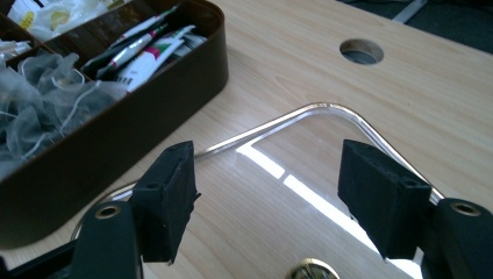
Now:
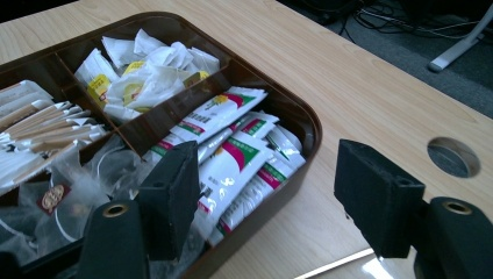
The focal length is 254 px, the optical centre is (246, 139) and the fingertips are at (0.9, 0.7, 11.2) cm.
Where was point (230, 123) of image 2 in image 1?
[147, 28]
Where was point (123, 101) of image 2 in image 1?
[52, 29]
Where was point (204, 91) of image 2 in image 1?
[131, 20]
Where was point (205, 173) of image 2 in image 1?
[128, 71]
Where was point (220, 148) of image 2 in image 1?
[142, 51]
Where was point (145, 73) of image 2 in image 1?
[70, 4]
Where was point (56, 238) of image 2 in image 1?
out of view
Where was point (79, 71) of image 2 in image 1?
[10, 15]
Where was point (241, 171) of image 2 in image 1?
[156, 59]
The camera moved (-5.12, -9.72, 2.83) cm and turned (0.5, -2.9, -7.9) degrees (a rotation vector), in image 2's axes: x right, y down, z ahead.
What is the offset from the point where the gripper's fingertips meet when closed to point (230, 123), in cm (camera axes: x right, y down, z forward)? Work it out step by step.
In image 1: (147, 28)
Lens distortion: small
With the camera's turn undone = (147, 28) rotated by (-0.5, 2.9, 7.9) degrees = (177, 21)
Parallax in y = 21 - 123 = -102 px
Pixels from centre = 21 - 139 = -118 px
Depth = (focal length * move down - pixels from centre * move ahead) / parallax = (254 * (-9.72) - (-118) * 2.83) / (-102) = (-2468.88 - (-333.94)) / (-102) = -2134.94 / (-102) = 20.9 cm
Right of the camera = (x - centre x) * depth / focal length = (230 - 246) * 20.9 / 254 = -1.3 cm
Down from the camera = (y - centre y) * depth / focal length = (123 - 139) * 20.9 / 254 = -1.3 cm
Offset = (right, down, depth) - fingertips = (-1.3, -1.3, 20.9) - (0.9, 0.7, 11.2) = (-2.2, -2.0, 9.7) cm
Between the fingers? no
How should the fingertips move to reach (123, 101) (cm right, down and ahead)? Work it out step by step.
In image 1: (52, 29)
Lens distortion: small
With the camera's turn undone = (52, 29) rotated by (-0.5, 2.9, 7.9) degrees = (88, 12)
Parallax in y = 12 - 101 = -89 px
Pixels from centre = 12 - 139 = -127 px
Depth = (focal length * move down - pixels from centre * move ahead) / parallax = (254 * (-9.72) - (-127) * 2.83) / (-89) = (-2468.88 - (-359.41)) / (-89) = -2109.47 / (-89) = 23.7 cm
Right of the camera = (x - centre x) * depth / focal length = (123 - 246) * 23.7 / 254 = -11.5 cm
Down from the camera = (y - centre y) * depth / focal length = (101 - 139) * 23.7 / 254 = -3.5 cm
Offset = (right, down, depth) - fingertips = (-11.5, -3.5, 23.7) - (0.9, 0.7, 11.2) = (-12.4, -4.2, 12.5) cm
Between the fingers? no
